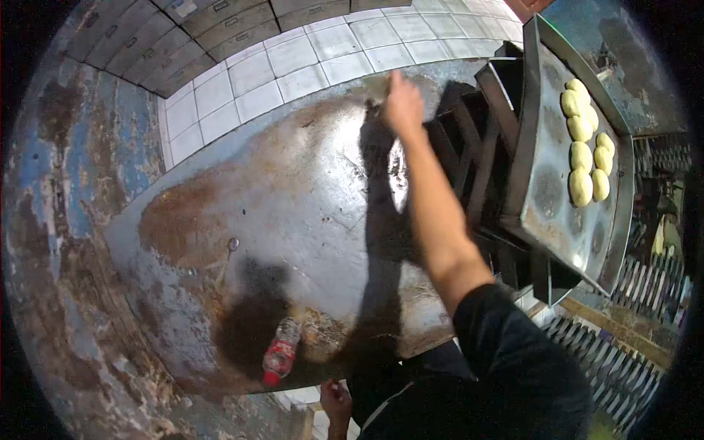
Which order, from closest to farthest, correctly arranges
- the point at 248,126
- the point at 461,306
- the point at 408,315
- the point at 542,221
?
the point at 461,306
the point at 542,221
the point at 248,126
the point at 408,315

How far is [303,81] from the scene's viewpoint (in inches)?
46.22

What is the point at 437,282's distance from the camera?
305 mm

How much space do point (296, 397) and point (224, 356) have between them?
1233 millimetres

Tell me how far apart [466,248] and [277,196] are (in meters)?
0.427

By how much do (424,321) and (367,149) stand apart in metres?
0.487

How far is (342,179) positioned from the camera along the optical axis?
1.752 ft

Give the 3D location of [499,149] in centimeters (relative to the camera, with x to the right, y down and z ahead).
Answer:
(24.1, -12.2, 30.3)

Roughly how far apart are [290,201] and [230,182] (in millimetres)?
169

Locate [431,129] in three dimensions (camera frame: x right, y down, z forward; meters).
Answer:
(0.214, -0.252, 0.548)

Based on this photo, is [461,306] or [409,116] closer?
[461,306]

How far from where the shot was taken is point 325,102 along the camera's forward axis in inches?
20.48

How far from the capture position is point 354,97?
52.0cm

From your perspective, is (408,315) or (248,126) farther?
(408,315)

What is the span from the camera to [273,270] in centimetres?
54.7

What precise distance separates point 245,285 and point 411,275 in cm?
43.8

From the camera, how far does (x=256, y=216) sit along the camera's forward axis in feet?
1.740

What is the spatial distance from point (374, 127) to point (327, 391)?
2.223 ft

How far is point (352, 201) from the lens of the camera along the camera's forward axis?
21.24 inches

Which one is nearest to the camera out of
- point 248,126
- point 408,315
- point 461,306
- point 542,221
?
point 461,306

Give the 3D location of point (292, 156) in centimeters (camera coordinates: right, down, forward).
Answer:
(-14.3, -16.1, 52.3)

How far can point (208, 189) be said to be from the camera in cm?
51.0

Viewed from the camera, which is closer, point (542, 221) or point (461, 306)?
point (461, 306)
